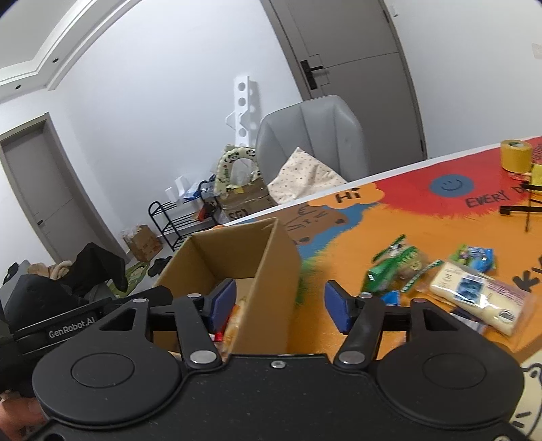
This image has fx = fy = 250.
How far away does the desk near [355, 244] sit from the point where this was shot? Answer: about 38.7 centimeters
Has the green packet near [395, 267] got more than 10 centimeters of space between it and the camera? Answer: yes
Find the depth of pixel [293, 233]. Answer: about 48.4 centimeters
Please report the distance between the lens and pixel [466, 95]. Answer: about 90.3 centimeters
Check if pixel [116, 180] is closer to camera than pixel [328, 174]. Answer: no
